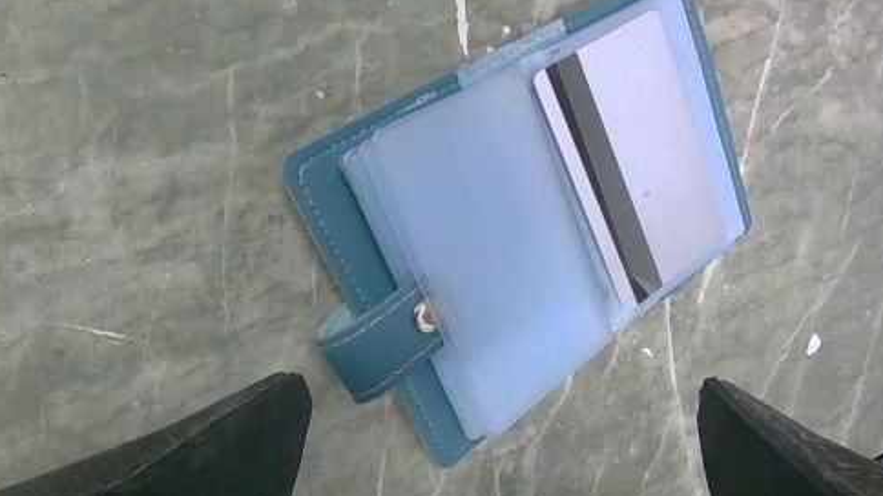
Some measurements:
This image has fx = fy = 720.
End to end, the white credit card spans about 87 millimeters.
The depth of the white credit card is 228 millimeters.
